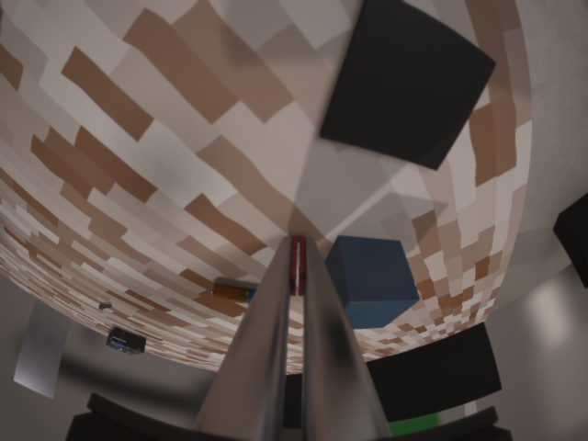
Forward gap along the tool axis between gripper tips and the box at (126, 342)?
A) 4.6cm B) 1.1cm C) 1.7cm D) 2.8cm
D)

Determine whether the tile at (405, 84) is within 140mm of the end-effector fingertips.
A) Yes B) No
A)

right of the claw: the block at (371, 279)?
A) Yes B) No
A)

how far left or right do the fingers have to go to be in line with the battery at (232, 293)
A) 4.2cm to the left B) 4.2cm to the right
A)

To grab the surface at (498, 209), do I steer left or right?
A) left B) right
B)

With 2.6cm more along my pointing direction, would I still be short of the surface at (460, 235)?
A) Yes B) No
B)

